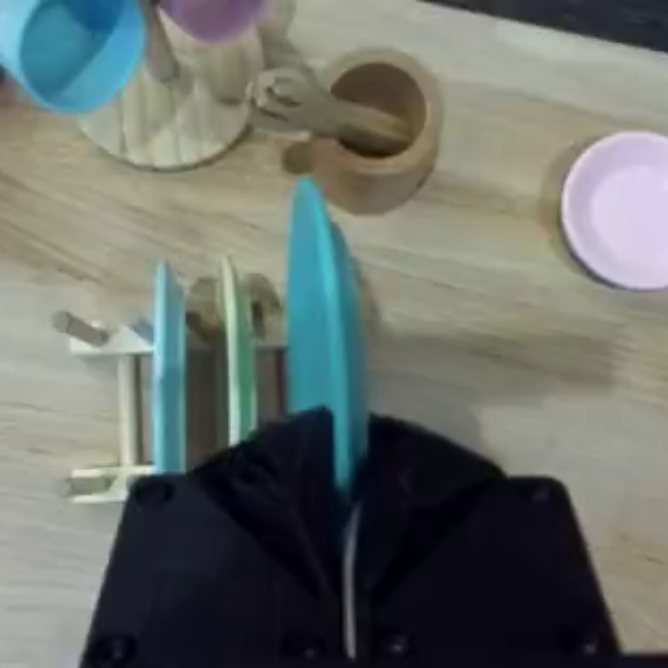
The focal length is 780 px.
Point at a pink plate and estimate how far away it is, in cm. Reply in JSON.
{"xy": [641, 199], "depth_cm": 38.8}
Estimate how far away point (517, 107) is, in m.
0.40
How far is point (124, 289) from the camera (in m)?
0.38
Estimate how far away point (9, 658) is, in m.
0.36
